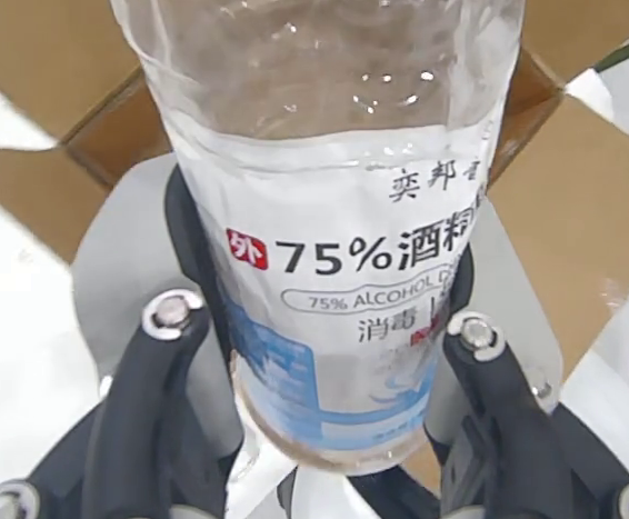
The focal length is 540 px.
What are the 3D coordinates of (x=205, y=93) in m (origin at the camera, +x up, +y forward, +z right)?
(0.024, 0.074, -0.016)

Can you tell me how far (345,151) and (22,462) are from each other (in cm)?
52.2

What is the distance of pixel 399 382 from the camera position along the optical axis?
115 mm

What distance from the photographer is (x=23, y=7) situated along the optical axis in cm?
27.5

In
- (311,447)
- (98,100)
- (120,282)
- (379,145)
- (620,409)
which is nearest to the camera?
(379,145)

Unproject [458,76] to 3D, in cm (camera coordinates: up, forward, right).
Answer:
(2.6, 7.2, 2.0)

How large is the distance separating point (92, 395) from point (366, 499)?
51.6 centimetres

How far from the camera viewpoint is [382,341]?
0.103 metres

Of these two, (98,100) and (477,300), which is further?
(98,100)

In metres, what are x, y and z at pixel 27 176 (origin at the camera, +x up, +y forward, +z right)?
(0.041, 0.260, -0.141)

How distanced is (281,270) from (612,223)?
35.9 cm

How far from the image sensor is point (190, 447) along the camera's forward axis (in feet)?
0.283

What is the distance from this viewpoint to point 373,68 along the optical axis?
0.226ft

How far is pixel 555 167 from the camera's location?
1.283 feet

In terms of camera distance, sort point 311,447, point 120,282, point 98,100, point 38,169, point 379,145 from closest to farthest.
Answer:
point 379,145, point 120,282, point 311,447, point 38,169, point 98,100

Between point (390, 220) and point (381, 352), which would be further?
point (381, 352)

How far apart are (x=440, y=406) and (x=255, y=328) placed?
0.038 m

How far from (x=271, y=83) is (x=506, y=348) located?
0.057 meters

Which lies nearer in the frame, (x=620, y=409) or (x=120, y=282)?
(x=120, y=282)

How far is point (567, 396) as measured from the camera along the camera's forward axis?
0.895 meters

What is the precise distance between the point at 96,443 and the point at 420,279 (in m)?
0.057

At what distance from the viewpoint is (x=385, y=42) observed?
0.221ft

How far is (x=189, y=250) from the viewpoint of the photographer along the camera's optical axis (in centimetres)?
10.4
